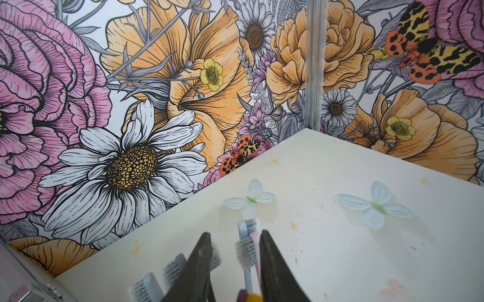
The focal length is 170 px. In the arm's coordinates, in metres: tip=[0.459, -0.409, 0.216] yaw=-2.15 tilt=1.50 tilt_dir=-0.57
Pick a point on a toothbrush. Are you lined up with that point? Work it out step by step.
Toothbrush: pixel (145, 292)
Going straight down, the gripper lands at: (245, 270)
Error right in the picture ~ -0.072 m
Error up in the picture ~ -0.004 m
Picture right, in the arm's axes = (cos(yaw), sin(yaw)) = (cos(-2.15), sin(-2.15)) = (-0.547, -0.837)
Picture up, in the arm's axes = (-sin(yaw), cos(yaw)) = (0.837, -0.547)
Move = error right * picture right + error up * picture up = -0.072 * (-0.547, -0.837) + (-0.004) * (0.837, -0.547) = (0.036, 0.062) m
Target = tip + move = (0.459, -0.409) + (0.036, 0.062) = (0.495, -0.347) m
Distance to move = sqrt(0.036**2 + 0.062**2) = 0.072 m
Lined up (within 0.02 m)? 0.072 >= 0.02, so no
